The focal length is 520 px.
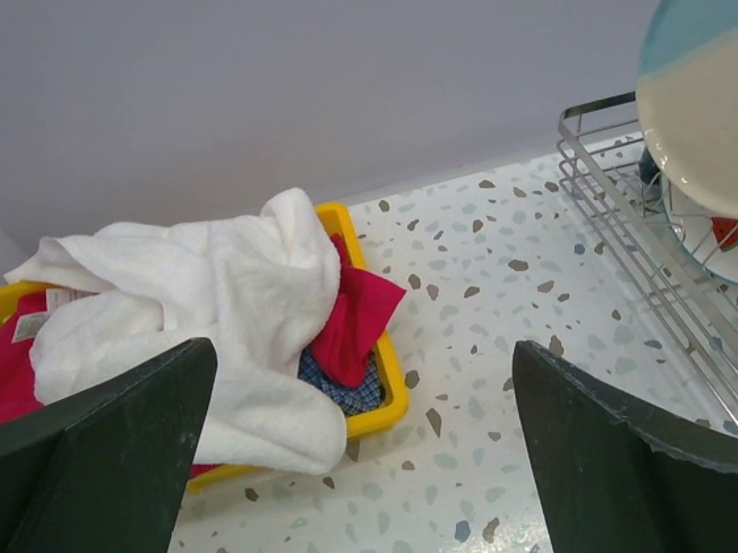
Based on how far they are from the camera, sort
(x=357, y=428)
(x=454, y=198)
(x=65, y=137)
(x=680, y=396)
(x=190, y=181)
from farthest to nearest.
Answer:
1. (x=454, y=198)
2. (x=190, y=181)
3. (x=65, y=137)
4. (x=680, y=396)
5. (x=357, y=428)

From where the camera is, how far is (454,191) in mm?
622

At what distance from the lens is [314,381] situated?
17.63 inches

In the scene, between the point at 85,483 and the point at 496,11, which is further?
the point at 496,11

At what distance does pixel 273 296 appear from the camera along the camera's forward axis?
0.40m

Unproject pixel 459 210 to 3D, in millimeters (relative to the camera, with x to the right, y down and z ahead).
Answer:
(107, -79, 602)

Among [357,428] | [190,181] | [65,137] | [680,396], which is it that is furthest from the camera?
[190,181]

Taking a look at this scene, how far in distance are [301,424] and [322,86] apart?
0.34 metres

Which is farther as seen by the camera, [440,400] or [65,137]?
[65,137]

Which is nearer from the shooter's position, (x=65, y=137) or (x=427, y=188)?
(x=65, y=137)

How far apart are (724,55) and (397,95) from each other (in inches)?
11.99

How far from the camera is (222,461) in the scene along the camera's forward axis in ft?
1.20

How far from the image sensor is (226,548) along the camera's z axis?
41.2cm

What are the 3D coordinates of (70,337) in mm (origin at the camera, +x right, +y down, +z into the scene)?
(-231, 47, 405)

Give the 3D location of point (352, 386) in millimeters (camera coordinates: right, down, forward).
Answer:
(-14, 93, 439)

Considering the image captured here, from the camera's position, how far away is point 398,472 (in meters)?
0.43

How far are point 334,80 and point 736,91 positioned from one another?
35.6 centimetres

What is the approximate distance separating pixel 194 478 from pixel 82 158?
0.34 meters

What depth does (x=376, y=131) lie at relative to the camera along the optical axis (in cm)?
58.9

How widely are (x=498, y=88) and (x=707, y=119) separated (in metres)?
0.24

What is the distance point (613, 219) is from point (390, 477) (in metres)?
0.37

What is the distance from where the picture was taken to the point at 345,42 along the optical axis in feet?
1.63

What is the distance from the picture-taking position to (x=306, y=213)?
1.581ft
